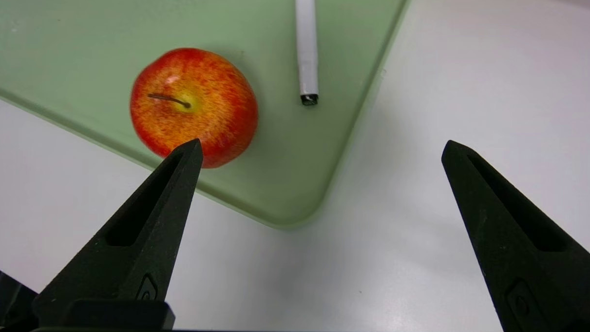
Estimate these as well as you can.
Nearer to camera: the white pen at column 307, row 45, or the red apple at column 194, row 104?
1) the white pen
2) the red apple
2) the red apple
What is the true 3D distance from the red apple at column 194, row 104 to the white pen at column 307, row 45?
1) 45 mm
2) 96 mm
2) 96 mm
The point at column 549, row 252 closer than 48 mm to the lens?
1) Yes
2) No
2) No
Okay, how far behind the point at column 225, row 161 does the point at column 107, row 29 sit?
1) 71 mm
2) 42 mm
1) 71 mm
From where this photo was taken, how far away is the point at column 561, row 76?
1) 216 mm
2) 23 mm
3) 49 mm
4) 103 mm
1) 216 mm
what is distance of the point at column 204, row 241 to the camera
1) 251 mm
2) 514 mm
1) 251 mm
